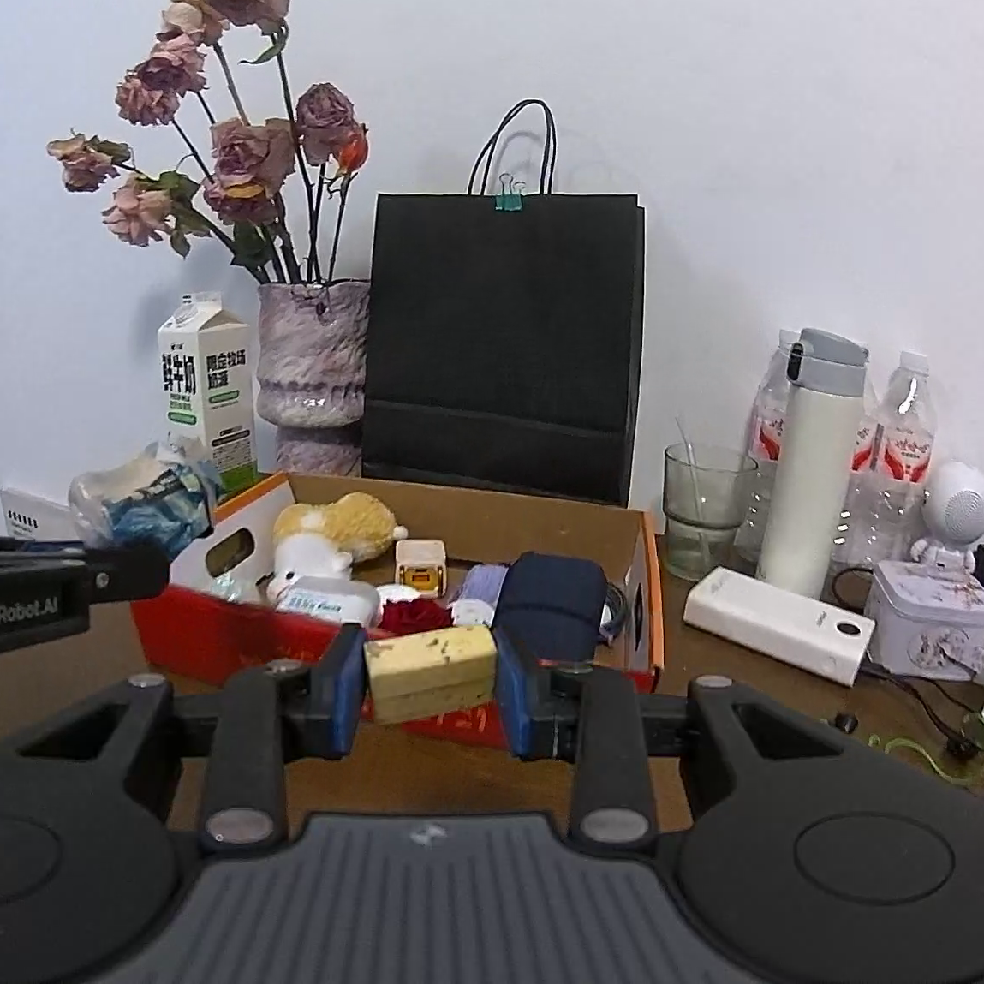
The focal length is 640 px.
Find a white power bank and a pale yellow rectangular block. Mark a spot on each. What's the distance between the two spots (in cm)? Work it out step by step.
White power bank: at (777, 625), depth: about 40.9 cm
Pale yellow rectangular block: at (430, 672), depth: about 12.7 cm
Offset across the image: about 26.1 cm
Depth offset = 40.9 - 12.7 = 28.2 cm
Total distance = sqrt(offset across the image^2 + depth offset^2) = sqrt(26.1^2 + 28.2^2) = 38.4 cm
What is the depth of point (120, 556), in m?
0.191
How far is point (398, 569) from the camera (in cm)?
49.0
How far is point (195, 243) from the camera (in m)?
0.785
